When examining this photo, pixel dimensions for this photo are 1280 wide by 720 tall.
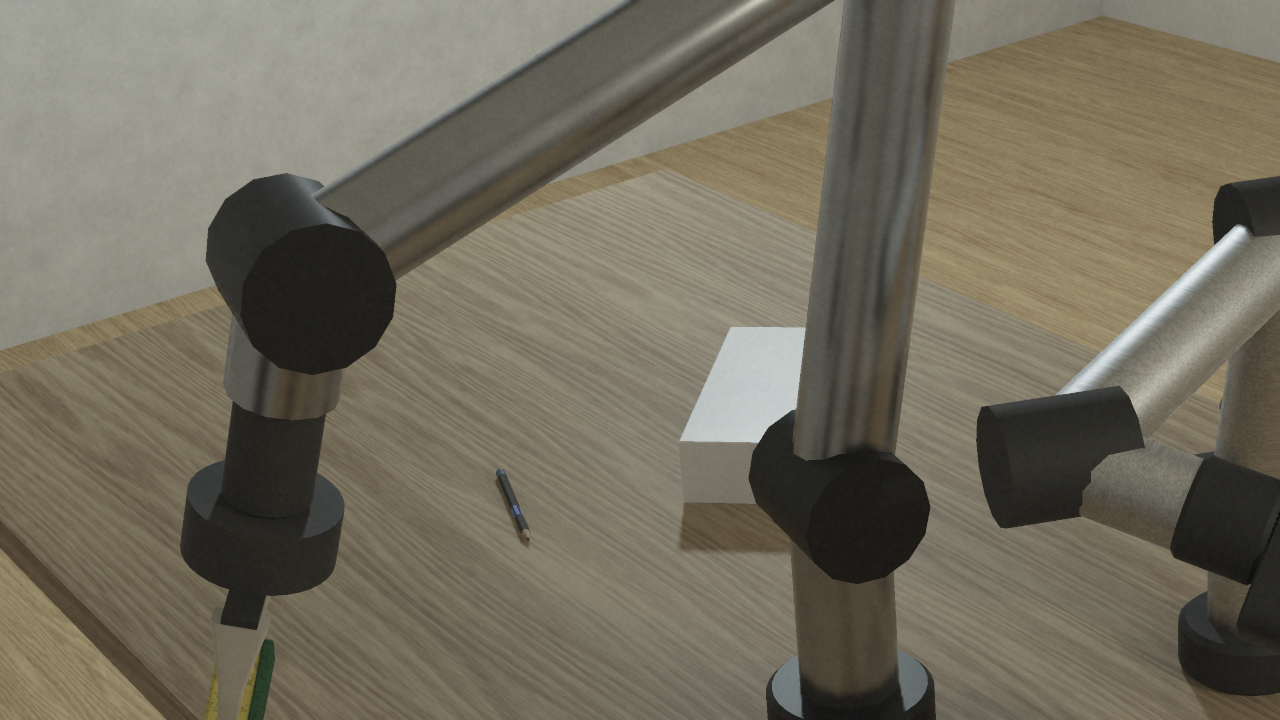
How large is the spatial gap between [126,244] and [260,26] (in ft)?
1.60

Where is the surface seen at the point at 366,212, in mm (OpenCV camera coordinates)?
(-138, -74, 1247)

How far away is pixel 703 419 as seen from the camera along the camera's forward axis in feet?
6.10

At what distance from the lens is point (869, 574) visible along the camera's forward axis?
1.46 m

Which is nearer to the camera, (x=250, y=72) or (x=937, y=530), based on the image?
(x=937, y=530)

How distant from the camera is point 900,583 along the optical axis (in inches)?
67.39

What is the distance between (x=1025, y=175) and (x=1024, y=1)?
93.2cm

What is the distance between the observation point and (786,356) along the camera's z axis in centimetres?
195.2

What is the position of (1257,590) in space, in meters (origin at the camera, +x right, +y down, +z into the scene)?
(0.308, 0.115, 1.231)

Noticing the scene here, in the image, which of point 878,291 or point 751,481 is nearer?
point 878,291

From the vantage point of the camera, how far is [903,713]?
4.914ft

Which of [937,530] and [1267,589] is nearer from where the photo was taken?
[1267,589]

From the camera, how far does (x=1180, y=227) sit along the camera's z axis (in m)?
4.67

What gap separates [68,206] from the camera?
4617 millimetres

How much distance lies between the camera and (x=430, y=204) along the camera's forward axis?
1255 millimetres

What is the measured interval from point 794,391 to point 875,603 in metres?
0.43

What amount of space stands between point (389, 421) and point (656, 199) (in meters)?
0.52
